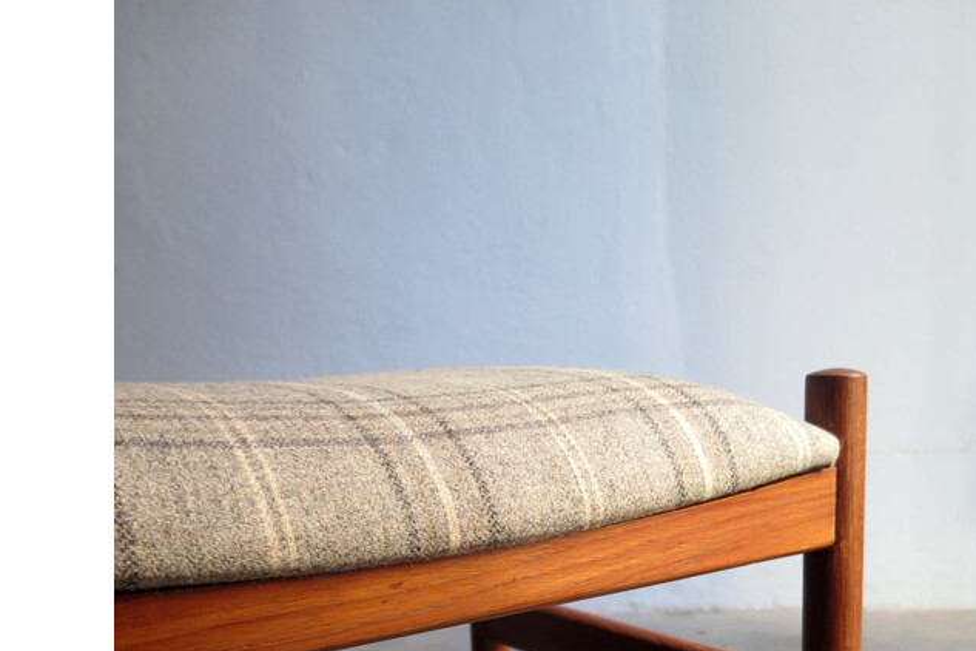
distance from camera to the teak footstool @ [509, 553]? It's about 82.1 cm away.
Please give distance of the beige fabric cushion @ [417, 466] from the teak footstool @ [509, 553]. Straight line: 7.4 cm.
